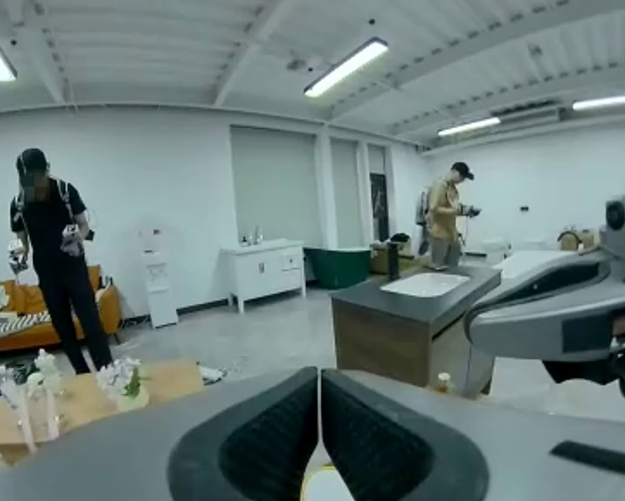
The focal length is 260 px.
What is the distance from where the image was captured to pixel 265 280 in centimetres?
322.7

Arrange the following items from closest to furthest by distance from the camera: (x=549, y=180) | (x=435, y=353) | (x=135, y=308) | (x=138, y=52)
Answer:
(x=435, y=353)
(x=138, y=52)
(x=135, y=308)
(x=549, y=180)

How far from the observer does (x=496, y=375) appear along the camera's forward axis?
4.510ft

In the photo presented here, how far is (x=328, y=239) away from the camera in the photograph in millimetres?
4365

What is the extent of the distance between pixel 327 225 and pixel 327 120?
1.721 meters

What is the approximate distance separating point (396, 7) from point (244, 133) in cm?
250.8

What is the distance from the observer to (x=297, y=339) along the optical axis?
2.312 m

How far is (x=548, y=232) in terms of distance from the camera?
4017 mm

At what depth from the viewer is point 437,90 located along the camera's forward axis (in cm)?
325.0

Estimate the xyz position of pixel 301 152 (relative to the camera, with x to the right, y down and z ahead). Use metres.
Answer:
(-0.183, -1.579, 4.074)

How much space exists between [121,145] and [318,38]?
97.56 inches

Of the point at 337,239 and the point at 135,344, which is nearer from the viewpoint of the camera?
the point at 135,344

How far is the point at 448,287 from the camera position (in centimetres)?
100.8

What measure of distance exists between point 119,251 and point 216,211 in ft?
4.182

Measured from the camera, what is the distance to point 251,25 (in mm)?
1831

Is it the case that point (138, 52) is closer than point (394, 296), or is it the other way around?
point (394, 296)

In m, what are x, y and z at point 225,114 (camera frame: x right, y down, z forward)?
(-1.196, -1.852, 3.248)

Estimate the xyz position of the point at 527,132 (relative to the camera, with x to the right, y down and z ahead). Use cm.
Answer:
(401.1, -220.4, 380.6)

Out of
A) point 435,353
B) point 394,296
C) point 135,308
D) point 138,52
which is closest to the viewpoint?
point 435,353

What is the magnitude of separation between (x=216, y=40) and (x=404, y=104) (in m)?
3.038

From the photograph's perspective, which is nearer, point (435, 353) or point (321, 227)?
point (435, 353)

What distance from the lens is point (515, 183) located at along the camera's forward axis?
4.373 meters

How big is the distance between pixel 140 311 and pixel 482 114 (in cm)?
608.2
